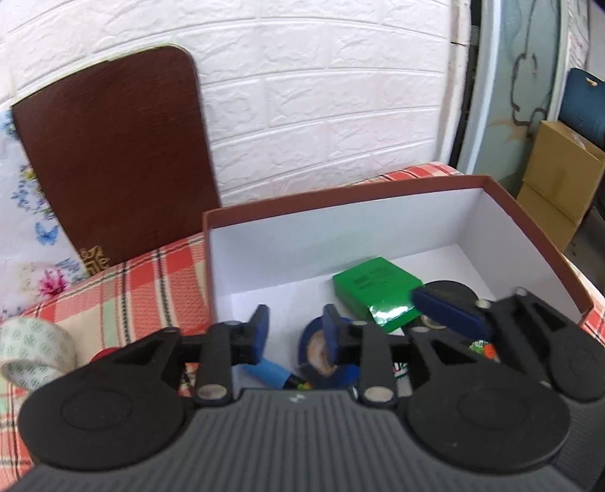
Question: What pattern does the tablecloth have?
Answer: The tablecloth has a plaid pattern of crossing stripes.

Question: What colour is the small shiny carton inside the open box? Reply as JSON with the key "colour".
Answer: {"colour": "green"}

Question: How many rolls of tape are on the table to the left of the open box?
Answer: One roll

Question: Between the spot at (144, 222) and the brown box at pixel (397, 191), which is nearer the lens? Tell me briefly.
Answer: The closer one is the brown box at pixel (397, 191).

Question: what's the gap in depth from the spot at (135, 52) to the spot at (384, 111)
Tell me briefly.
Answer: Something like 0.229 metres.

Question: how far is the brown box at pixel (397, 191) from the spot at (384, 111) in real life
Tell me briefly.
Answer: approx 0.276 metres

